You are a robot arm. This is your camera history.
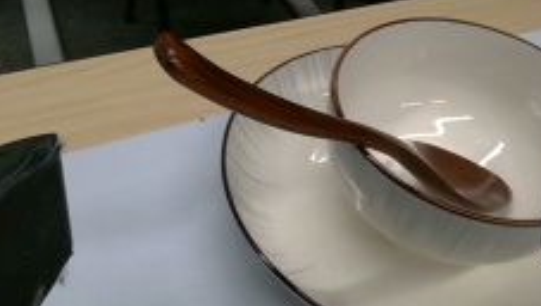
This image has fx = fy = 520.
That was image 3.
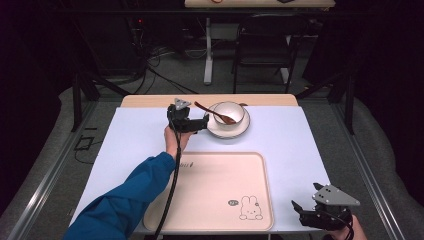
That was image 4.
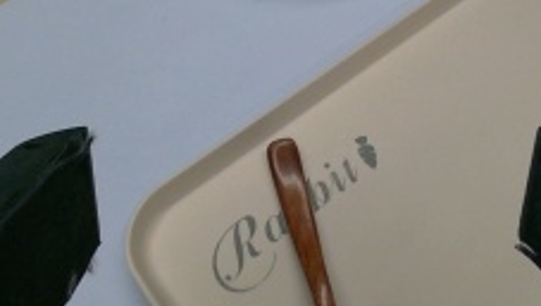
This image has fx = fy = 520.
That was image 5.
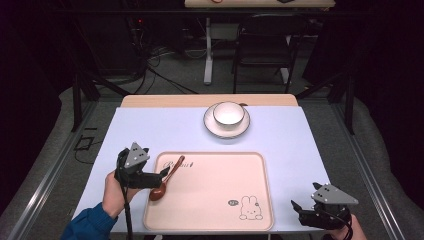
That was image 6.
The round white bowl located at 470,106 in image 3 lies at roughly 24.5 cm from the camera.
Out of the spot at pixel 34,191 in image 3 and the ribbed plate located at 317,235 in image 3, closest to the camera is the spot at pixel 34,191 in image 3.
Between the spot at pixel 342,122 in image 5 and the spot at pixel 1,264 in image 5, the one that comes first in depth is the spot at pixel 1,264 in image 5.
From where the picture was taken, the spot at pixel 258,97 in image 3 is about 14.4 cm away.
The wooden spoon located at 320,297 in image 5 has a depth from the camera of 22.1 cm.
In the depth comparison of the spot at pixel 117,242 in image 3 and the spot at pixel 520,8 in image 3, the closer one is the spot at pixel 117,242 in image 3.
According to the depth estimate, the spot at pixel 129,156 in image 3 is 26.7 cm from the camera.
